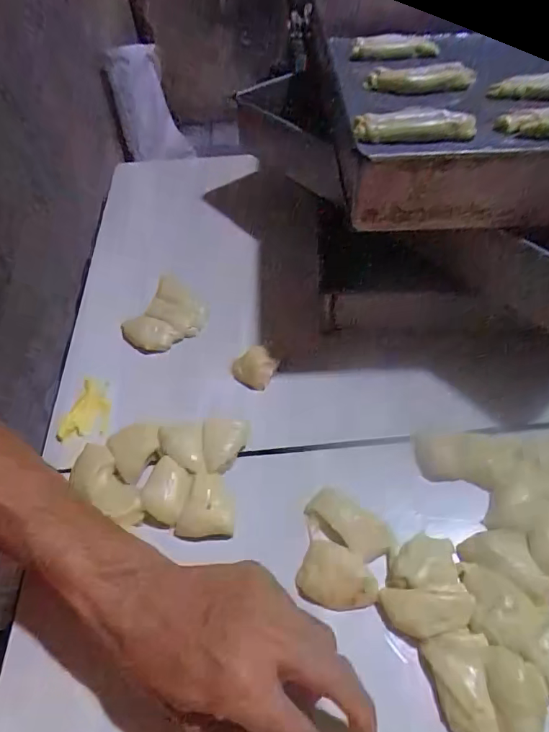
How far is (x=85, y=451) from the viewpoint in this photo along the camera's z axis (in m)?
0.369

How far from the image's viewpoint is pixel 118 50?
0.203 metres

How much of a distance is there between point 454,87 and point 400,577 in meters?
0.533

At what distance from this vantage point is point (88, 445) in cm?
37.2

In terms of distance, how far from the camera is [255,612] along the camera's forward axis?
0.788ft

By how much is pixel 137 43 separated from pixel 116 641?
0.276 metres

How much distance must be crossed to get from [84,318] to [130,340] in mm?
154

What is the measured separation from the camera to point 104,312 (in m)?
0.556

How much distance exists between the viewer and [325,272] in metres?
0.423

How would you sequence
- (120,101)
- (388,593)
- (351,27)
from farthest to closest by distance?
(351,27), (388,593), (120,101)

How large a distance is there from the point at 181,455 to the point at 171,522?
50 mm

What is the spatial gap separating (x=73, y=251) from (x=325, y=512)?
0.366 meters

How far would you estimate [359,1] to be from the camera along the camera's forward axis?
464 millimetres

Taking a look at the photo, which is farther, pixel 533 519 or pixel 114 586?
pixel 533 519

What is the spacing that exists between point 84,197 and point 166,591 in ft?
1.075

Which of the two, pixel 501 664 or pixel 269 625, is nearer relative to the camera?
pixel 269 625

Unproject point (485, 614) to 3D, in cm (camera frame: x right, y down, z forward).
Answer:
(12.8, 15.0, 28.3)

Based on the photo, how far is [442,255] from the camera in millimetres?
372

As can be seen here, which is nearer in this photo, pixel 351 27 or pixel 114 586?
pixel 114 586

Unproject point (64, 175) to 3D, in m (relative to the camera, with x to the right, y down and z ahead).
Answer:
(-0.175, -0.158, 0.391)

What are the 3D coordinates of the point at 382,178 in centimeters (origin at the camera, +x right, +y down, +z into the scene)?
(7.4, -12.8, 32.0)

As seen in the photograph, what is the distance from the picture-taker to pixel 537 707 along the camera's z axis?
9.92 inches

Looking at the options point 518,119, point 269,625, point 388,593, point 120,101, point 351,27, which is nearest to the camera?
point 269,625
